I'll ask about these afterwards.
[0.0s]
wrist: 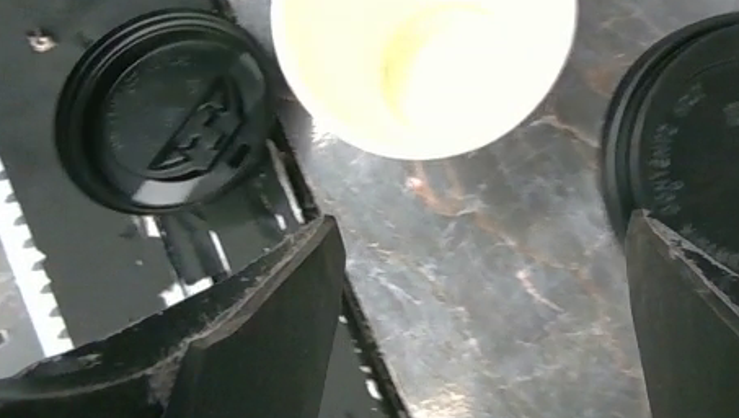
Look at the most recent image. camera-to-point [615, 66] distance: 0.294 meters
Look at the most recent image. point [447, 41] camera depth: 0.308 meters
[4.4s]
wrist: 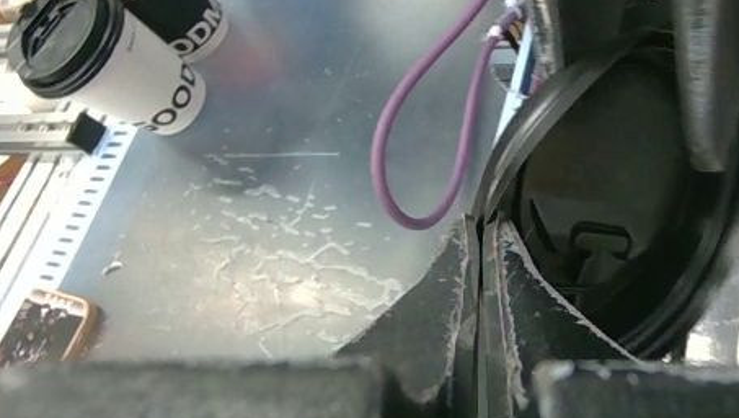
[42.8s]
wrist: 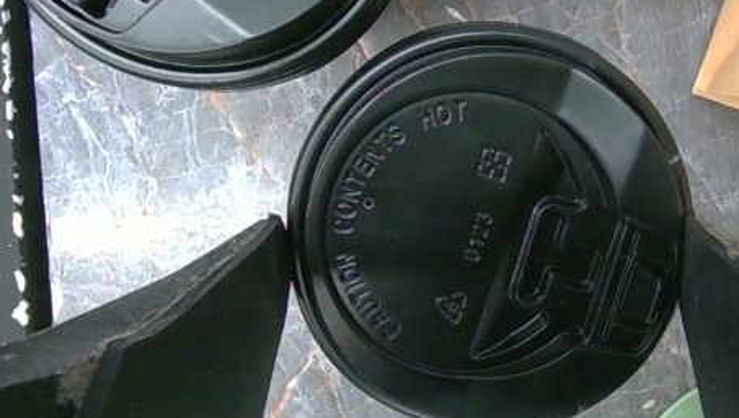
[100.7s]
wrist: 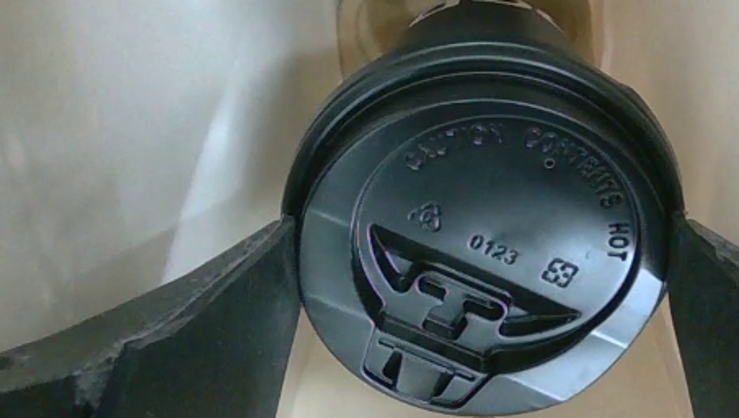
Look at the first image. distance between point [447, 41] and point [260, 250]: 0.124 meters
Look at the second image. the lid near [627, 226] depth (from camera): 0.164 meters
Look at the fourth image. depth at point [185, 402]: 0.098 meters
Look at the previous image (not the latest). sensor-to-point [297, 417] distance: 0.285 meters
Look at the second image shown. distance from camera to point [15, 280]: 0.632 meters
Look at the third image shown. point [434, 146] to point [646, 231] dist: 0.047 meters
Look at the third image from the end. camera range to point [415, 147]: 0.488 meters
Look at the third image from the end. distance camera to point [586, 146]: 0.157 meters
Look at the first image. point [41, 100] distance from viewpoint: 0.341 meters
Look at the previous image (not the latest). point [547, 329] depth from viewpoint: 0.143 meters
